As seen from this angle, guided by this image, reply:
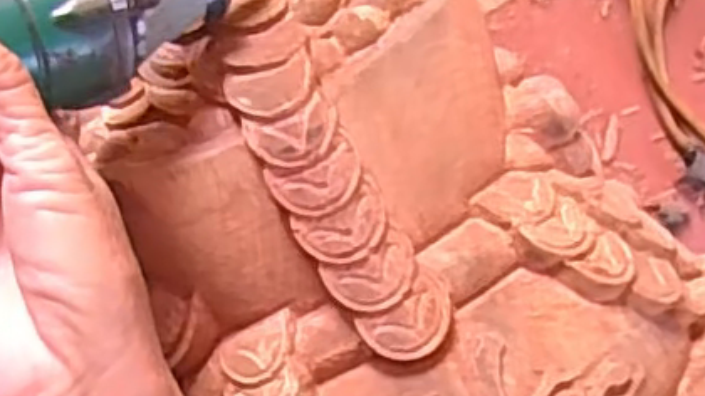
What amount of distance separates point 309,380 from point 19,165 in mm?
148

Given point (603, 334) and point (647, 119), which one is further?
point (647, 119)

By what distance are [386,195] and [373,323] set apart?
0.047 metres

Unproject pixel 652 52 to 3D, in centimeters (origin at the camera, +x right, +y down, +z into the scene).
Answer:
(16.8, -8.3, 59.1)

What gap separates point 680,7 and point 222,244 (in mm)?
353

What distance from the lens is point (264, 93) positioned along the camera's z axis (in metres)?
0.366

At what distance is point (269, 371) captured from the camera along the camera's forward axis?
385 millimetres

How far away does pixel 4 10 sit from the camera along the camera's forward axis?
12.12 inches

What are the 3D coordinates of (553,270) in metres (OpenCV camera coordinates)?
(0.075, 0.027, 0.397)

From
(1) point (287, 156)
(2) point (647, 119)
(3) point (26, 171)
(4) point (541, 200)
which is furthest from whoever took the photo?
(2) point (647, 119)

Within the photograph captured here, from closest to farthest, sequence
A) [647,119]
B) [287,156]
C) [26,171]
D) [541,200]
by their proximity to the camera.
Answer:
1. [26,171]
2. [287,156]
3. [541,200]
4. [647,119]

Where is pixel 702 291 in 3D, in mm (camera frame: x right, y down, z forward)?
(142, 37, 439)

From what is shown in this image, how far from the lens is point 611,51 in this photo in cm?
59.5

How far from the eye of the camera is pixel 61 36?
0.318 m

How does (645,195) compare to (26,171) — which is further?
(645,195)

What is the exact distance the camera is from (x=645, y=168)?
0.604m

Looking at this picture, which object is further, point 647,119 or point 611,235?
point 647,119

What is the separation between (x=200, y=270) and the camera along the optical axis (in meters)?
0.387

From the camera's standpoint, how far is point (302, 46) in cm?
37.8

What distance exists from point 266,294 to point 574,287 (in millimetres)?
117

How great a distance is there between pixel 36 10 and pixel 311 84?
0.342 feet

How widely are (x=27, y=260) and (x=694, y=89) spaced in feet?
1.440

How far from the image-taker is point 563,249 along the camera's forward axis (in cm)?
39.4
